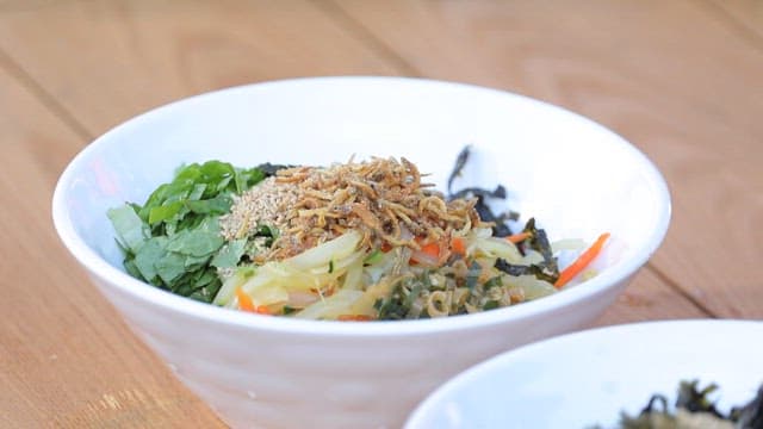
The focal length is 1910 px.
range to the food in bowl at (337, 241) (meters): 0.614
depth of the white bowl rim at (353, 329) (meters): 0.540
the point at (265, 206) depth value (meters): 0.641
distance from camera to the point at (689, 242) (meters): 0.735
farther item, the point at (230, 252) vs the point at (709, 47): point at (709, 47)
distance between the white bowl rim at (353, 329) and the food in bowl at (337, 241) (meters): 0.078
